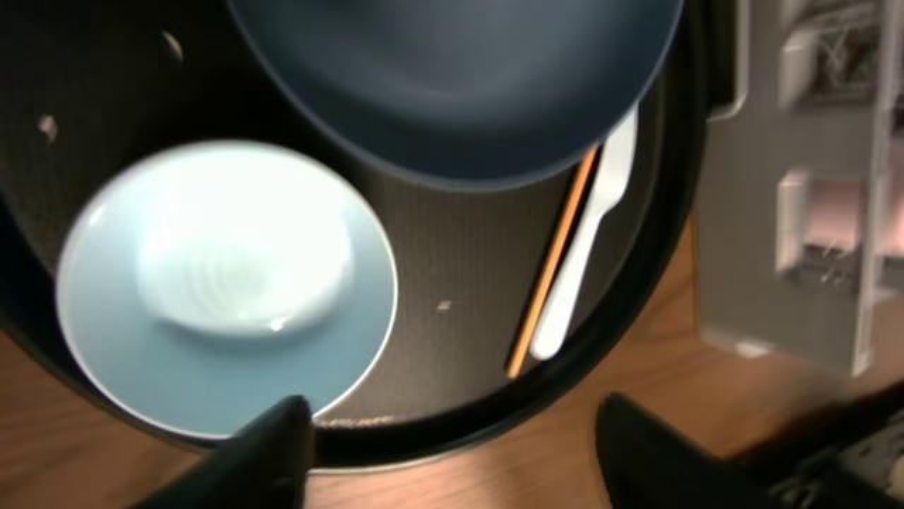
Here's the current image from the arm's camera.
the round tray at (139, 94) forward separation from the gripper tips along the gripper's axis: 5.0 in
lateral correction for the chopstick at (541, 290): right
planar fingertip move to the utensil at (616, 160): right: 3.7 in; up: 0.2 in
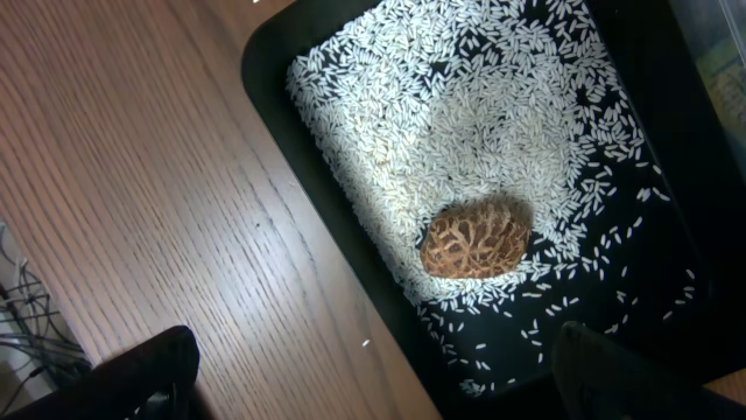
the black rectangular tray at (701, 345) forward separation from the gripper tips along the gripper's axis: 3.7 in
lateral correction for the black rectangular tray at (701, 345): right
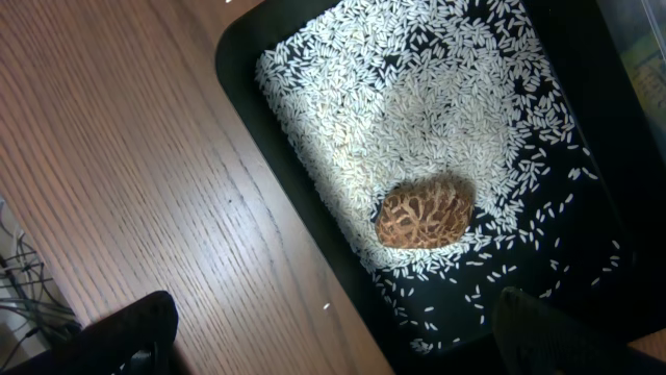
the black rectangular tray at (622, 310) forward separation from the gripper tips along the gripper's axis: 3.7 in
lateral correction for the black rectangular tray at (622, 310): right
